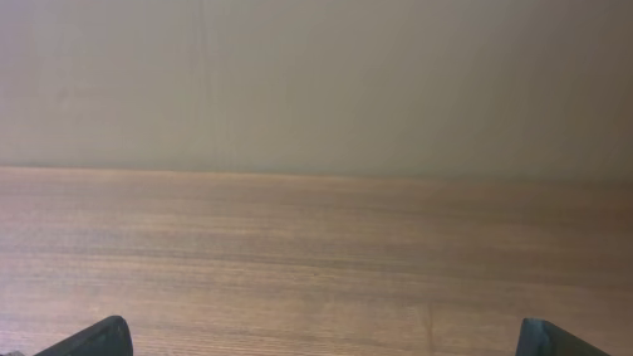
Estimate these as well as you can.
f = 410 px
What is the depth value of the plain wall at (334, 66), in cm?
58.7 cm
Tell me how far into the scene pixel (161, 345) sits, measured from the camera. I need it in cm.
33.3 cm
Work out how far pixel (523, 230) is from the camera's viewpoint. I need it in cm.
48.6 cm
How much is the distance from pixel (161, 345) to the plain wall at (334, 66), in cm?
42.0 cm
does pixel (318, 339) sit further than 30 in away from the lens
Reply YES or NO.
NO
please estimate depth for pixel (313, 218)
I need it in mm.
518 mm
